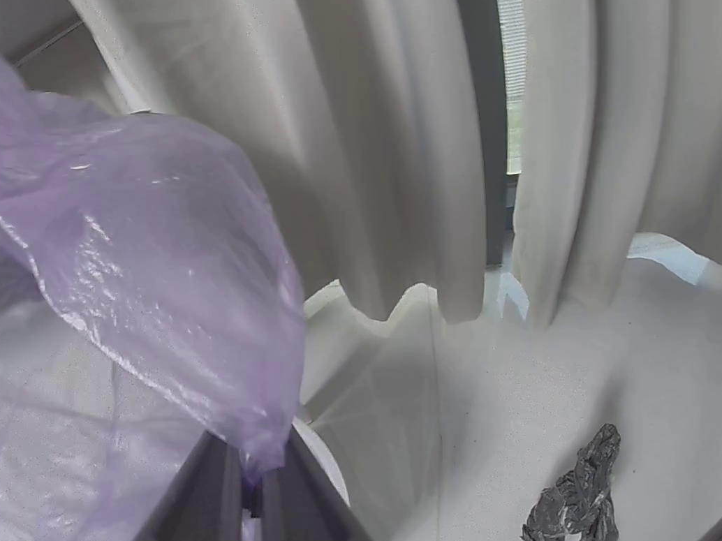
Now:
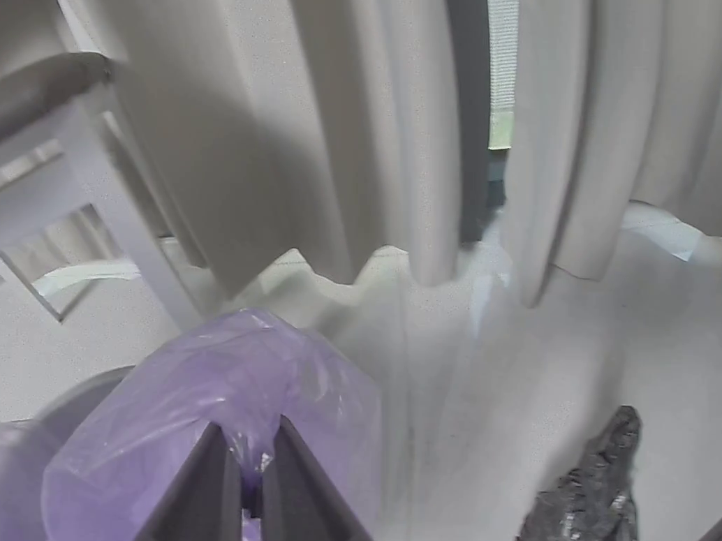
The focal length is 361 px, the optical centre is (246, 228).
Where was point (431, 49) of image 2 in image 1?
[456, 130]
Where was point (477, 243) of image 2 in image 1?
[497, 265]
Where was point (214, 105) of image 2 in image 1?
[261, 161]
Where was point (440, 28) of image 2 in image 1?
[464, 113]
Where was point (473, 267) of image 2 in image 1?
[494, 288]
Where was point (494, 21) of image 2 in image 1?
[511, 75]
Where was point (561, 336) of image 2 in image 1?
[571, 352]
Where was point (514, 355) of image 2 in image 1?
[529, 370]
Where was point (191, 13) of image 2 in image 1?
[238, 82]
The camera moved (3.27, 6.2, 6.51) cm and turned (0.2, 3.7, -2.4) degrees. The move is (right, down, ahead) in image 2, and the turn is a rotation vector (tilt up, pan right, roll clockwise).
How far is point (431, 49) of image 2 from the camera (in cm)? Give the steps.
Match in image 1: (456, 130)
Lens distortion: too large to triangulate
Depth: about 25.9 cm
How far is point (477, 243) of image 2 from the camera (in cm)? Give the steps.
Match in image 1: (497, 265)
Lens distortion: too large to triangulate
Depth: about 54.0 cm
